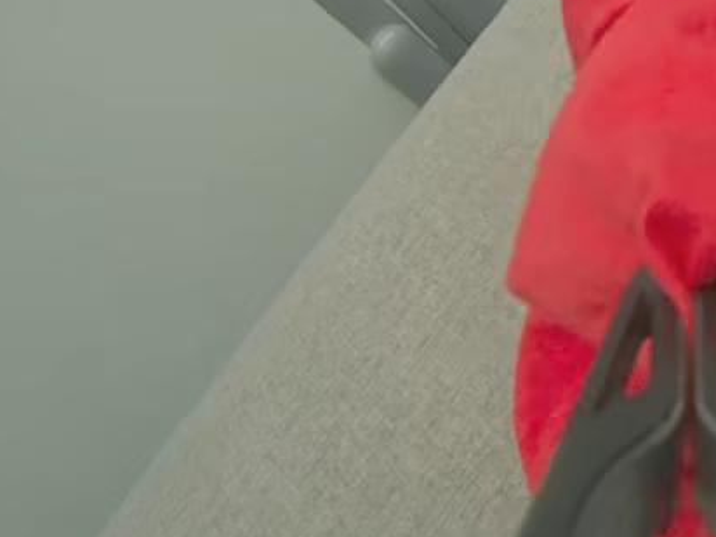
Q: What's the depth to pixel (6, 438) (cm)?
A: 63.9 cm.
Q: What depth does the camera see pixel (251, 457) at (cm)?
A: 32.3 cm.
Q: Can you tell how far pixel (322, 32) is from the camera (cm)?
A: 61.4 cm.
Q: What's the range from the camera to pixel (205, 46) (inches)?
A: 23.0 in.
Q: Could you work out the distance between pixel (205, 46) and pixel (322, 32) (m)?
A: 0.077 m.
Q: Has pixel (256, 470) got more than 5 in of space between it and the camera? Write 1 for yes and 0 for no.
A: 1
